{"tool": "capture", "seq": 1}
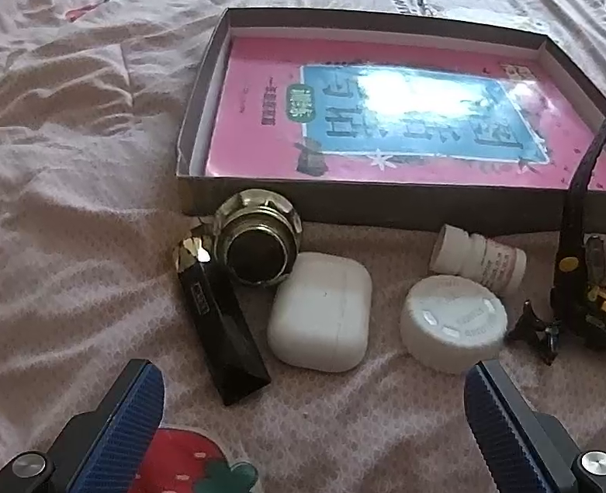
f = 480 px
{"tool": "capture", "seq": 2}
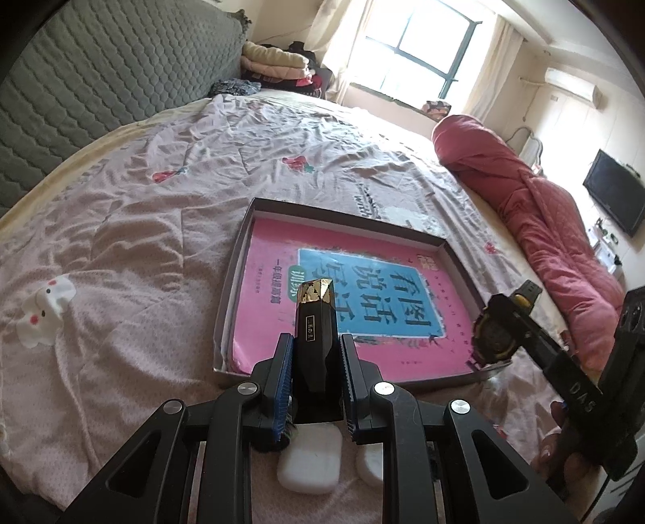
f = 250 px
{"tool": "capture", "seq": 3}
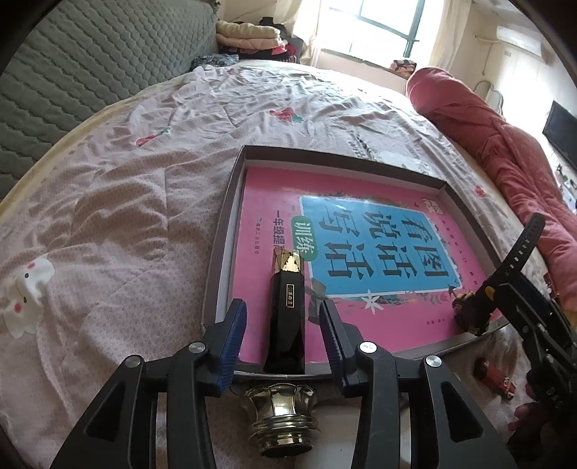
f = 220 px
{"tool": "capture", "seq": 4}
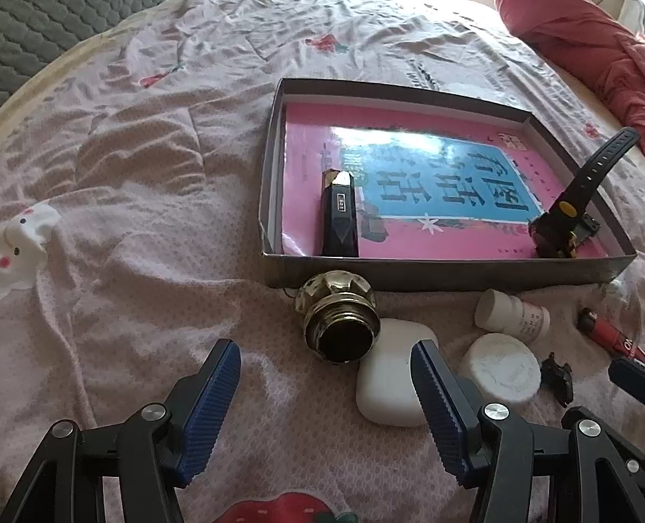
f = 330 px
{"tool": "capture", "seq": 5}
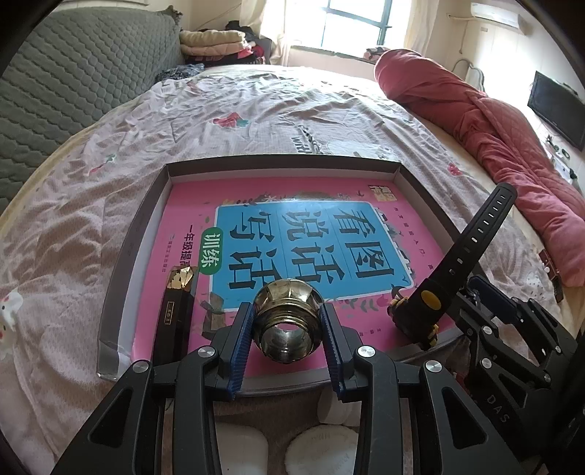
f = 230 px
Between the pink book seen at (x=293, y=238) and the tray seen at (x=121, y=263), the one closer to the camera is the tray.
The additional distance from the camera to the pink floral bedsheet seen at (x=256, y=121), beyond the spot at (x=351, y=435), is 292 millimeters.
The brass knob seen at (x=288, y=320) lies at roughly 102 millimeters from the camera.
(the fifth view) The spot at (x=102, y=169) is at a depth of 240 millimeters.
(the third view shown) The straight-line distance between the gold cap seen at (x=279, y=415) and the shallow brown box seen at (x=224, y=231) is 125 millimeters.
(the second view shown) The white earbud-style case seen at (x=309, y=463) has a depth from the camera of 133 millimeters.
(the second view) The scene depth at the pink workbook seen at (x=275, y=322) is 214 millimeters.
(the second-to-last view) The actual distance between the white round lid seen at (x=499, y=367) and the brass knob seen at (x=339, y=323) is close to 97 millimeters.
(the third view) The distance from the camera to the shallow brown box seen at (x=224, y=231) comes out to 160 millimeters.
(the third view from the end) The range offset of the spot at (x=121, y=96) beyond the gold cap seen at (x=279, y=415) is 360 millimeters.
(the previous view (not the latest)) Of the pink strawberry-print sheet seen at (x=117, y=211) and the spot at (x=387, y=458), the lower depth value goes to the spot at (x=387, y=458).
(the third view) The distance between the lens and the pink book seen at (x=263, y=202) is 212 millimeters.
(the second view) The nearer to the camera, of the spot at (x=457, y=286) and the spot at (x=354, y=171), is the spot at (x=457, y=286).
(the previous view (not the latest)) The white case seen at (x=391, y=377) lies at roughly 154 millimeters from the camera.
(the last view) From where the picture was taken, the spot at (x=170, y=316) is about 119 millimeters away.
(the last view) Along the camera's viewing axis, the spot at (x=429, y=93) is 619 millimeters out.
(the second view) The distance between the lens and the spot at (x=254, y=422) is 66 millimeters.
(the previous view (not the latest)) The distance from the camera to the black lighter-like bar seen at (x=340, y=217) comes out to 194 millimeters.
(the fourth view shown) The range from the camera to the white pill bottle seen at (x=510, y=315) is 177 millimeters.
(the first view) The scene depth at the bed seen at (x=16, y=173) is 250 millimeters.
